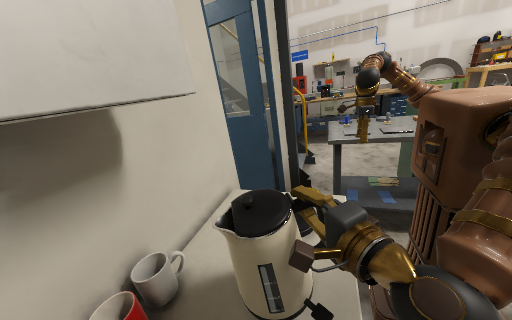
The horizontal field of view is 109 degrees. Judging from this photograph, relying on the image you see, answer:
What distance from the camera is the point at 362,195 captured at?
1658 mm

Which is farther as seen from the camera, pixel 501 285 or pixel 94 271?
pixel 94 271

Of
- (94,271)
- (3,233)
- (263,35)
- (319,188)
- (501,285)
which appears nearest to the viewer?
(501,285)

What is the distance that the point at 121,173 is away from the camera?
0.440 m

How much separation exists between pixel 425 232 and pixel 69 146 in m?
1.198

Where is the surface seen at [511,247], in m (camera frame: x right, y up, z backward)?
(0.210, -0.072, -0.151)

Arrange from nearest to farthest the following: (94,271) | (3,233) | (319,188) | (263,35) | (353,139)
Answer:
(3,233), (94,271), (353,139), (263,35), (319,188)

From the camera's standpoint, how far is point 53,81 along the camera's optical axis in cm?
16.8

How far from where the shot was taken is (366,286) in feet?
4.055

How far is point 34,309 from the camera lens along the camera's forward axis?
31.0 cm

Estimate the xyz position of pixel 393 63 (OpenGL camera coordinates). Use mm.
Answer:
(601, 422, -804)

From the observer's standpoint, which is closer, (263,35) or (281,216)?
(281,216)

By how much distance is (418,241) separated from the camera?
83.9cm

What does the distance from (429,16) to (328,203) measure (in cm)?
815.4

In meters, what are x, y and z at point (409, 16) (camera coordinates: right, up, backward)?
(4.521, 4.226, -5.417)

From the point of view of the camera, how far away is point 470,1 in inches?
193.81

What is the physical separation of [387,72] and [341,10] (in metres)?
7.021

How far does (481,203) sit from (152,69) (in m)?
0.413

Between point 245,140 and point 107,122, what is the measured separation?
153.8cm

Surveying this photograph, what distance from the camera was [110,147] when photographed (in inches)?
16.49

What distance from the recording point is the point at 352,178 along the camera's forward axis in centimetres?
194.5

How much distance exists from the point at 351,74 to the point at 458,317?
773.8 centimetres

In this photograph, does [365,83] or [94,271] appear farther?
[365,83]
